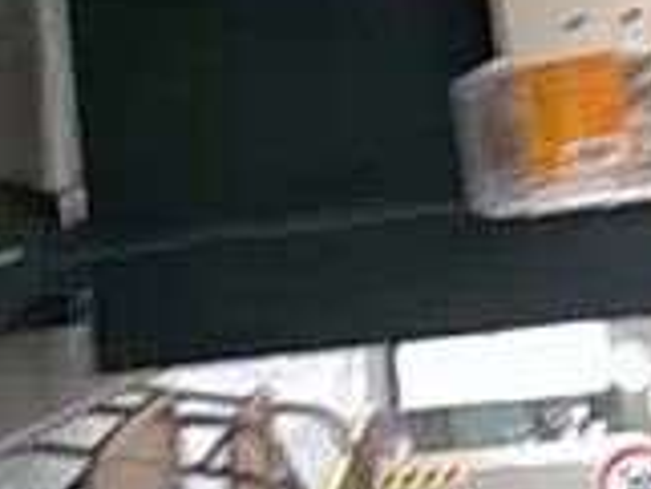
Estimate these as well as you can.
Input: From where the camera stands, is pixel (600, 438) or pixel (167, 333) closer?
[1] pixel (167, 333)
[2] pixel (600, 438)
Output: [1] pixel (167, 333)
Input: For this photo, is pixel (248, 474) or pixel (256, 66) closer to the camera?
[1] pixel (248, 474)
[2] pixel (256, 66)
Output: [2] pixel (256, 66)
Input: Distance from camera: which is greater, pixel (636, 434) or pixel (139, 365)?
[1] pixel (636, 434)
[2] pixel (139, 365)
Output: [1] pixel (636, 434)
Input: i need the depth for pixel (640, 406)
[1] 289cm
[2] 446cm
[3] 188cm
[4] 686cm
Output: [2] 446cm
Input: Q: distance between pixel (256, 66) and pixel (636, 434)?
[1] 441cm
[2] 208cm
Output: [1] 441cm
